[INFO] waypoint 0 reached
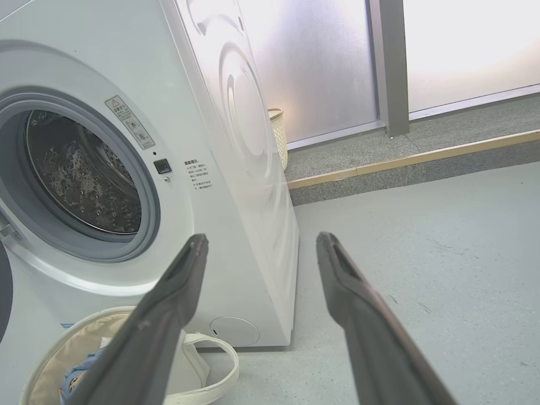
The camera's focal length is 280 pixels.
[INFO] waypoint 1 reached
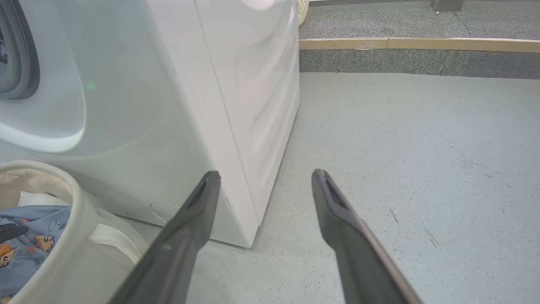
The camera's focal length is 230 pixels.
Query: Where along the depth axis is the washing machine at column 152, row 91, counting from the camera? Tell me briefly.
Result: Looks like 6.5 in.
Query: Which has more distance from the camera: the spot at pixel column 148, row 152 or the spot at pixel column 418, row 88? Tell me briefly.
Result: The spot at pixel column 418, row 88 is more distant.
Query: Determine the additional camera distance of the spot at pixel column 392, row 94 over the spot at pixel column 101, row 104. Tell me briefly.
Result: Just about 17.4 in.
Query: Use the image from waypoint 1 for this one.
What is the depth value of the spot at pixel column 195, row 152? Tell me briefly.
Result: Roughly 8.1 in.
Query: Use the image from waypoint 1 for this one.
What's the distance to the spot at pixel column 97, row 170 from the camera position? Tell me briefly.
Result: 11.7 in or so.
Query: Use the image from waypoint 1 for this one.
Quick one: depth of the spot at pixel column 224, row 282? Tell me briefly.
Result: I'd say 14.8 in.
